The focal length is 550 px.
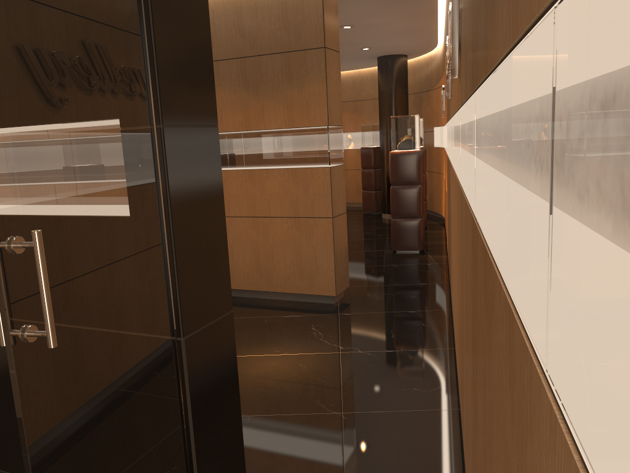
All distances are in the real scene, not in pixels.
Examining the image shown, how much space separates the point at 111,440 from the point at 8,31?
1.29m

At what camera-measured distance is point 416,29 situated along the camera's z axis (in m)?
8.42

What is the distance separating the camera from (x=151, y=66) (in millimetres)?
2102

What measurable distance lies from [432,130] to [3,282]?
34.9 feet

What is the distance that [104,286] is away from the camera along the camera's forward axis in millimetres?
1806

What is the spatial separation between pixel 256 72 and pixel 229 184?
4.00ft

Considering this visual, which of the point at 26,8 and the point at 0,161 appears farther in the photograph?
the point at 26,8

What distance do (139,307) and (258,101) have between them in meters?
4.00

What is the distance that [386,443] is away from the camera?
10.2 ft

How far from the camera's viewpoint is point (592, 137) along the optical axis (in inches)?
16.7

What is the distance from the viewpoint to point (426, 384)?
151 inches

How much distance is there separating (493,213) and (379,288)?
514cm

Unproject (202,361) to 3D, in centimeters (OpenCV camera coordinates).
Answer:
(-50, 55, 242)

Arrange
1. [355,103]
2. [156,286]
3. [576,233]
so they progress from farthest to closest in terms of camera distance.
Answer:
[355,103]
[156,286]
[576,233]

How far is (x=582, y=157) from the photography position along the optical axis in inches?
17.9

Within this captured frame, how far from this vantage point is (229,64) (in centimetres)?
571

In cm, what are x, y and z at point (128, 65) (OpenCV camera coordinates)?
(-67, -61, 196)

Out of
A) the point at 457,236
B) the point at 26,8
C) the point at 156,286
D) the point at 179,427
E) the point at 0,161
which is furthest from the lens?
the point at 457,236

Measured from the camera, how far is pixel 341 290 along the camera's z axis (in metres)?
5.84

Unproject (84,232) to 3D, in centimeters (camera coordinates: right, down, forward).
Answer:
(-72, -1, 171)

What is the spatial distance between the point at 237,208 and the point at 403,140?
302cm

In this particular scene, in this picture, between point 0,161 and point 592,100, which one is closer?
point 592,100
